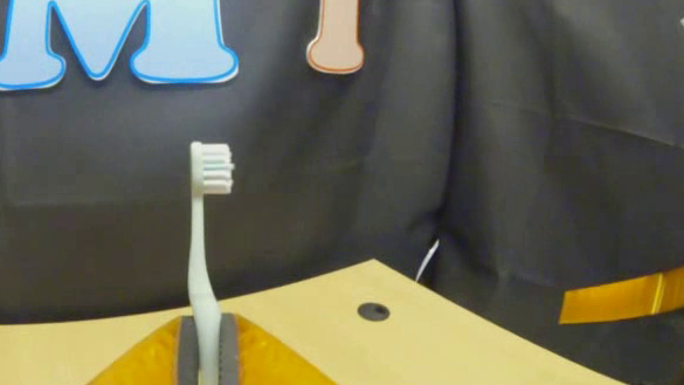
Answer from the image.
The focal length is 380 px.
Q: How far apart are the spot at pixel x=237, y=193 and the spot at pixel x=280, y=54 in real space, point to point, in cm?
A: 29.5
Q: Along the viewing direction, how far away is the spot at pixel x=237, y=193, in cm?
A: 63.9
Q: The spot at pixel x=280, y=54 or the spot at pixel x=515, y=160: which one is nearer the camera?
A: spot at pixel x=280, y=54
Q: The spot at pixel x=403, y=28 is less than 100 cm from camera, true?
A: Yes
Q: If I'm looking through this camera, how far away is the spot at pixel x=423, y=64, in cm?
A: 85.3
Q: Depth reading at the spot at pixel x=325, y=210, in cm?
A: 79.0
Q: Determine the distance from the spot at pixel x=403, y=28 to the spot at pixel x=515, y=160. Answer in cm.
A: 43.9
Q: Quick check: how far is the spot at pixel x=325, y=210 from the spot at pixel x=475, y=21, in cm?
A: 66.7
